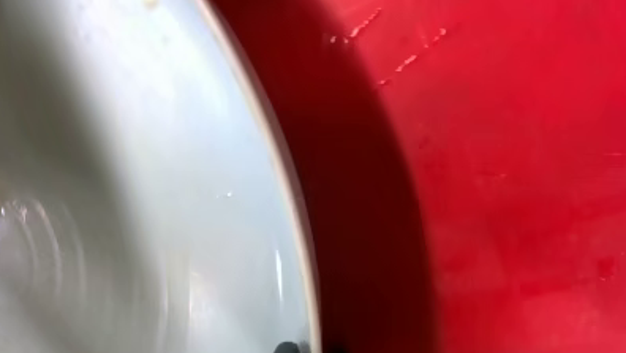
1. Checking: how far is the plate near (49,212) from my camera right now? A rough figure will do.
Around 11 cm.
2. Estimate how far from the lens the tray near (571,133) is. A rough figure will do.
Around 7 cm.
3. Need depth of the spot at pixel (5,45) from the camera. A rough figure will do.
Around 11 cm.
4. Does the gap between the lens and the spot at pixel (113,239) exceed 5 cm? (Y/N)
Y.
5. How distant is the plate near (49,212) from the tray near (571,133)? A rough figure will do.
Around 10 cm.
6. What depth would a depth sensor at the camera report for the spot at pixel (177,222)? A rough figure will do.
Around 10 cm.
